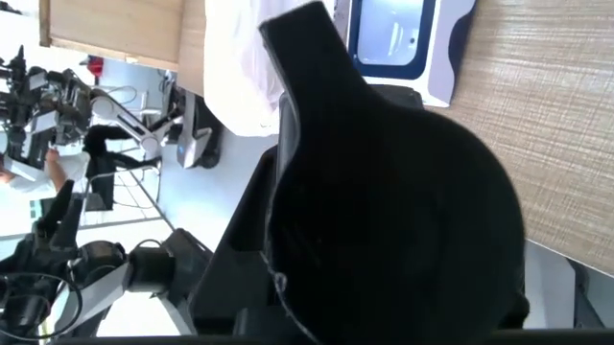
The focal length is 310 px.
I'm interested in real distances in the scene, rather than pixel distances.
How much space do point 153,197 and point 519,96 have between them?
337.3cm

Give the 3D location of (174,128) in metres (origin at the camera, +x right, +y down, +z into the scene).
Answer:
(-0.893, -0.290, 2.103)

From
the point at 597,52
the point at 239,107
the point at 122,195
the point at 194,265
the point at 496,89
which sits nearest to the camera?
the point at 597,52

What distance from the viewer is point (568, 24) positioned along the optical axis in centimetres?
23.5

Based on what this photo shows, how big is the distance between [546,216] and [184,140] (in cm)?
202.9

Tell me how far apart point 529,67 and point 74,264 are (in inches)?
25.75

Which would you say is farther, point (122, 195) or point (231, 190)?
point (122, 195)

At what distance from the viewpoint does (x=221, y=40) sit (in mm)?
441

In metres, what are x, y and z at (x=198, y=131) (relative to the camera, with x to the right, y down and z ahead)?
(-0.678, -0.251, 1.952)

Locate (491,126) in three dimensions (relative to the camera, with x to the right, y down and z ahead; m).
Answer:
(0.162, -0.040, 0.274)

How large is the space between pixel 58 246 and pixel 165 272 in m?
0.170

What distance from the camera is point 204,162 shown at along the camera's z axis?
6.792 ft

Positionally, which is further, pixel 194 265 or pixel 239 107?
pixel 194 265

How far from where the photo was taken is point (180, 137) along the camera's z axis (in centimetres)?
206.4

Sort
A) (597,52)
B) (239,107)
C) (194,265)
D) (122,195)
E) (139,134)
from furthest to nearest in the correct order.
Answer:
(122,195) → (139,134) → (194,265) → (239,107) → (597,52)

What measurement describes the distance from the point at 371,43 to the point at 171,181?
114.14 inches

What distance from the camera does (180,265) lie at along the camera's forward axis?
1.903 ft

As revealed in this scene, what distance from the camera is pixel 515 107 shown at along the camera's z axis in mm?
260

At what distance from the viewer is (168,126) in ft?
6.831

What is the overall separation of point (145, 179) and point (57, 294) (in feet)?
10.173

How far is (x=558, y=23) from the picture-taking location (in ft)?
0.783

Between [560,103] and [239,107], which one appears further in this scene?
[239,107]

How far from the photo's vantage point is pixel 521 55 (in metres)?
0.256
